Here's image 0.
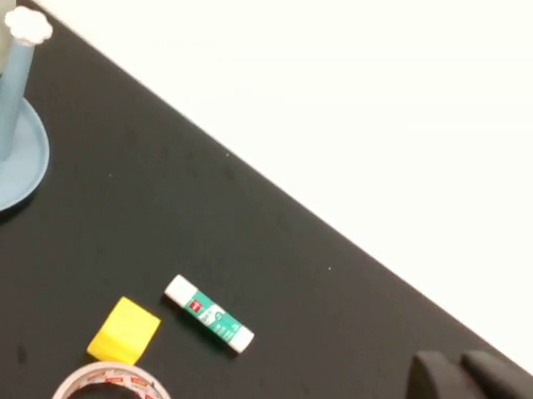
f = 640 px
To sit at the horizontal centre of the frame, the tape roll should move right.
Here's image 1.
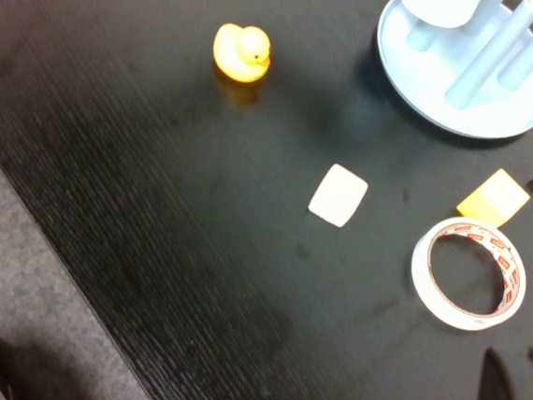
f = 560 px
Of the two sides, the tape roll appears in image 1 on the right.
